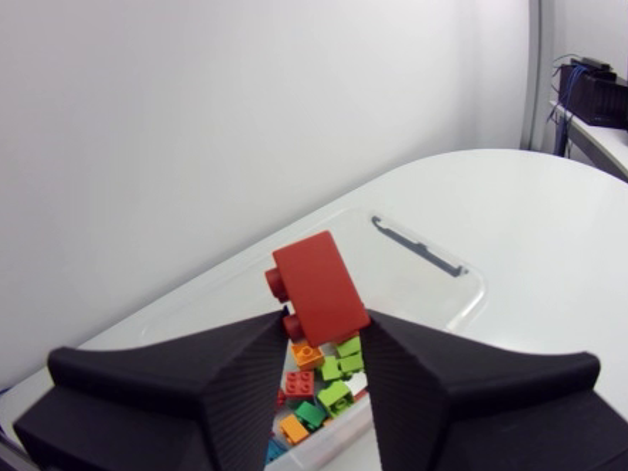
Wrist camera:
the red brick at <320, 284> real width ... 1.9 centimetres.
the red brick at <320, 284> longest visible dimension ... 3.2 centimetres.
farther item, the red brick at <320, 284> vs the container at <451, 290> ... The container.
